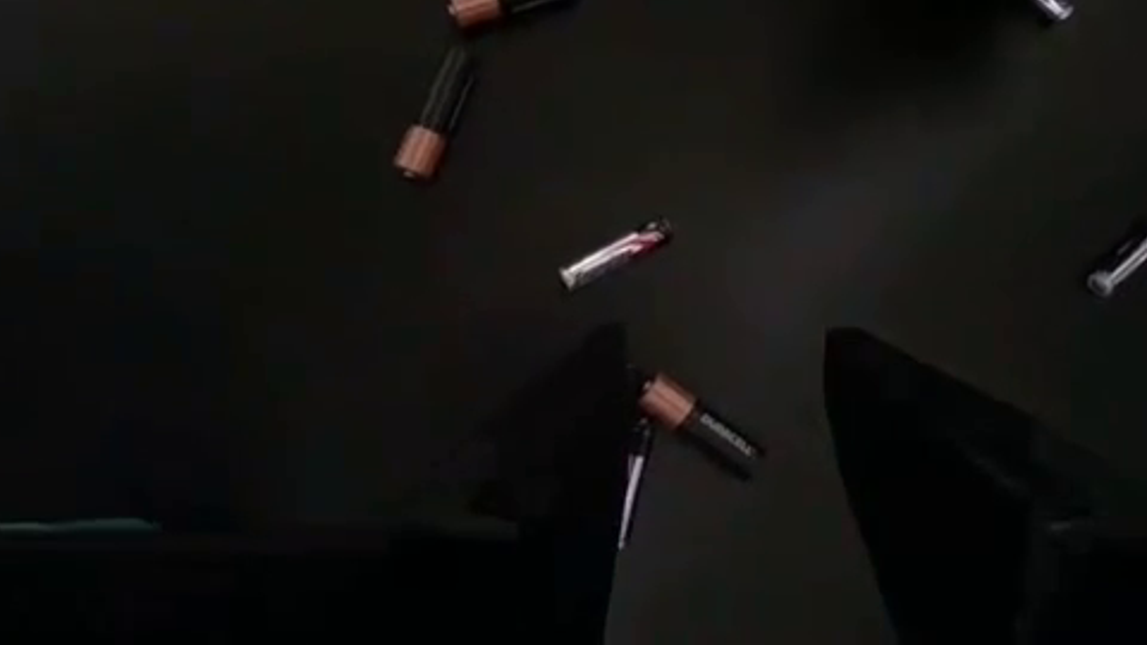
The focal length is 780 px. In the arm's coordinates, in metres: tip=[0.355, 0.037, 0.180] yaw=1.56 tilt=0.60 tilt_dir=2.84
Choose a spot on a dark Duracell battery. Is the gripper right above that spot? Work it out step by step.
Dark Duracell battery: at (667, 402)
Where the gripper would land: (592, 385)
Offset right in the picture ≈ 0.025 m
Offset up in the picture ≈ -0.006 m
Picture right, in the arm's axes = (cos(yaw), sin(yaw)) = (cos(1.56), sin(1.56)) = (0.011, 1.000)
Picture up, in the arm's axes = (-sin(yaw), cos(yaw)) = (-1.000, 0.011)
Move = offset right × picture right + offset up × picture up = 0.025 × (0.011, 1.000) + (-0.006) × (-1.000, 0.011) = (0.006, 0.025) m
New position = tip + move = (0.355, 0.037) + (0.006, 0.025) = (0.361, 0.062) m
Distance to move = √(0.006² + 0.025²) = 0.026 m
Lined up (within 0.02 m)? 0.026 ≥ 0.02, so no
